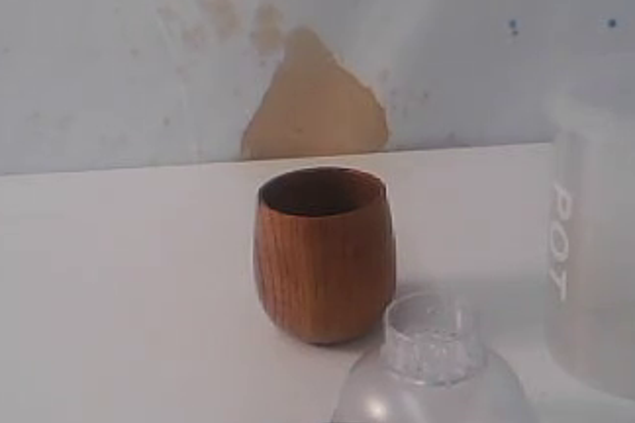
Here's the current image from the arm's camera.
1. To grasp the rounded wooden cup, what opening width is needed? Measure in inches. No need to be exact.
3
